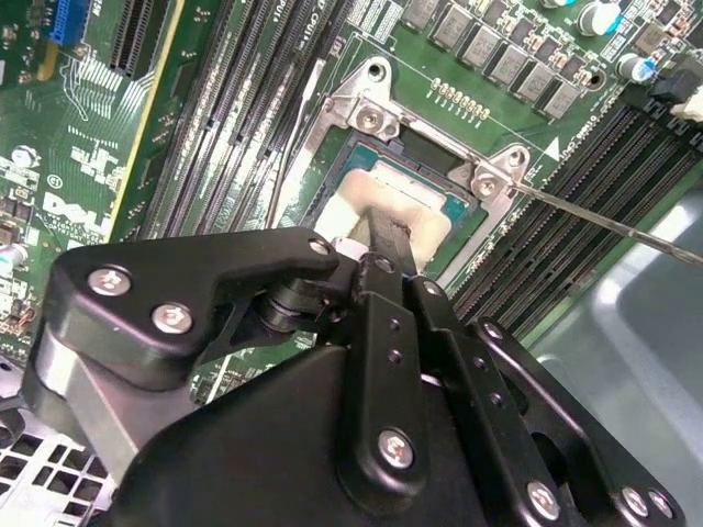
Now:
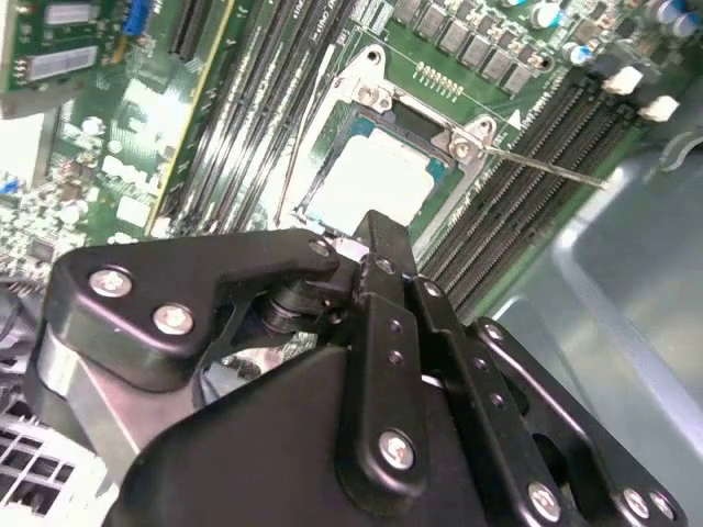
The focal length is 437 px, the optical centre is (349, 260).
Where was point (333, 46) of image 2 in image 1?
[324, 58]
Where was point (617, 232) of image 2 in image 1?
[681, 289]
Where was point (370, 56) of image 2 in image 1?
[372, 70]
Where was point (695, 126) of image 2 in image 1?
out of view
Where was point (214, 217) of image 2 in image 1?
hidden
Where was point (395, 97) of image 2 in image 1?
[404, 122]
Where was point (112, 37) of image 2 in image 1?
[30, 48]
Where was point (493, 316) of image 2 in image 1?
hidden
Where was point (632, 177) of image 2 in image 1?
[696, 214]
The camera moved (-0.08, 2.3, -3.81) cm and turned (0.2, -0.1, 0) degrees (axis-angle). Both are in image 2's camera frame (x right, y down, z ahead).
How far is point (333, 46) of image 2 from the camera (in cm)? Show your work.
Same point in image 1: (324, 58)
Lens distortion: small
With the camera's turn undone = (324, 58) rotated by (-0.2, 0.1, 0) degrees = (325, 60)
Parallax in y = 60 - 46 = 14 px
Pixels from centre = 60 - 260 = -200 px
Depth = (focal length × move down - pixels from centre × move ahead) / parallax = (437 × 2.3 - (-200) × (-3.81)) / 14 = (1005.1 - 762) / 14 = 243.1 / 14 = 17.4 cm
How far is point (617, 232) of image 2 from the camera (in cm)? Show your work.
Same point in image 1: (681, 289)
Lens distortion: small
With the camera's turn undone = (681, 289) rotated by (-0.2, 0.1, 0) degrees = (682, 291)
Parallax in x = 682 - 617 = 65 px
Pixels from centre = 682 - 349 = 333 px
Depth = (focal length × move right - pixels from centre × move ahead) / parallax = (437 × (-0.08) - 333 × (-3.81)) / 65 = (-34.96 - (-1268.73)) / 65 = 1233.77 / 65 = 19.0 cm
